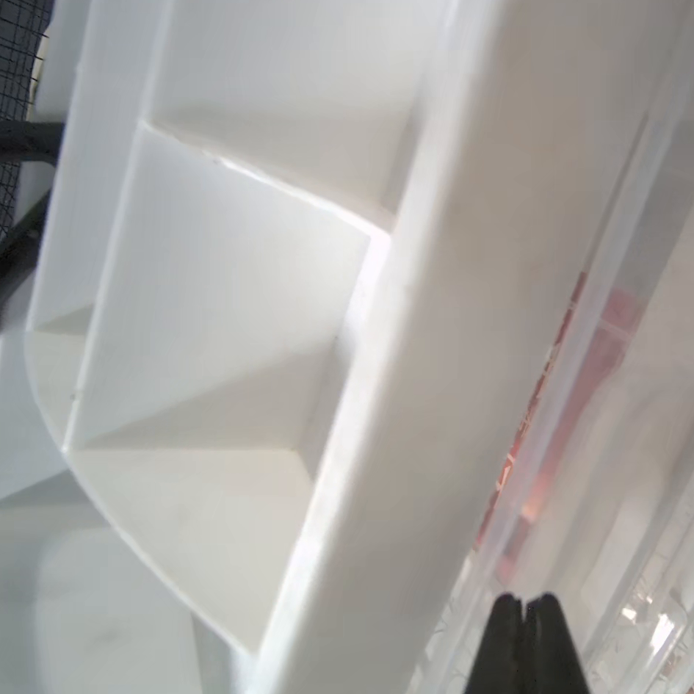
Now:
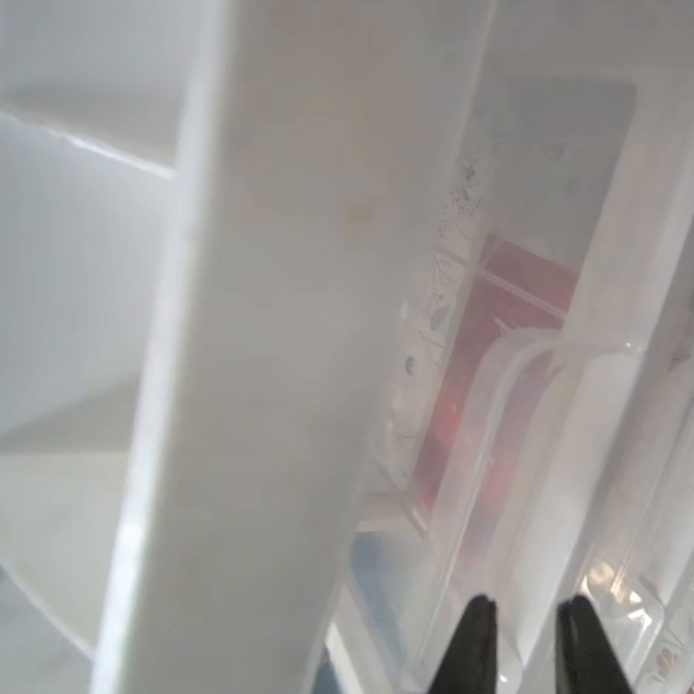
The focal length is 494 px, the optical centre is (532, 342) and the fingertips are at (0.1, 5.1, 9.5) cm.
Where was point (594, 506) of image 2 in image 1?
[653, 526]
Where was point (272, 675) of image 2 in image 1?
[387, 677]
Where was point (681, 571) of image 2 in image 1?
out of view
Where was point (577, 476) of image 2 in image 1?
[644, 499]
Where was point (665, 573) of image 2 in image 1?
[689, 583]
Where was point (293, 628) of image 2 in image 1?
[411, 634]
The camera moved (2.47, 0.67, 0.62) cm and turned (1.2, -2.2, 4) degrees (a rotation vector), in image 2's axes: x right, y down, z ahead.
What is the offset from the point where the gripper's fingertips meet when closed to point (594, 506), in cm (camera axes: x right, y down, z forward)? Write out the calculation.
In image 1: (653, 526)
Lens distortion: small
Corrected for the turn = (653, 526) rotated by (-1.2, 2.2, -4) degrees = (688, 530)
Parallax in x = 688 - 594 = 94 px
Pixels from centre = 688 - 532 = 156 px
Depth = (focal length * move right - pixels from centre * move ahead) / parallax = (494 * 2.47 - 156 * 0.62) / 94 = (1220.18 - 96.72) / 94 = 1123.46 / 94 = 12.0 cm
Right of the camera ~ 1.5 cm
Down from the camera ~ 3.7 cm
From the fingertips = (right, down, depth) - fingertips = (1.5, 3.7, 12.0) - (0.1, 5.1, 9.5) = (1.4, -1.4, 2.5) cm
Between the fingers? no
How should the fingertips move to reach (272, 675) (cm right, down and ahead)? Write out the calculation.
In image 1: (387, 677)
Lens distortion: small
Corrected for the turn = (387, 677) rotated by (-1.2, 2.2, -4) degrees = (429, 698)
Parallax in x = 429 - 272 = 157 px
Pixels from centre = 429 - 532 = -103 px
Depth = (focal length * move right - pixels from centre * move ahead) / parallax = (494 * 2.47 - (-103) * 0.62) / 157 = (1220.18 - (-63.86)) / 157 = 1284.04 / 157 = 8.2 cm
Right of the camera ~ -4.3 cm
Down from the camera ~ 5.1 cm
From the fingertips = (right, down, depth) - fingertips = (-4.3, 5.1, 8.2) - (0.1, 5.1, 9.5) = (-4.4, 0.0, -1.3) cm
Between the fingers? maybe
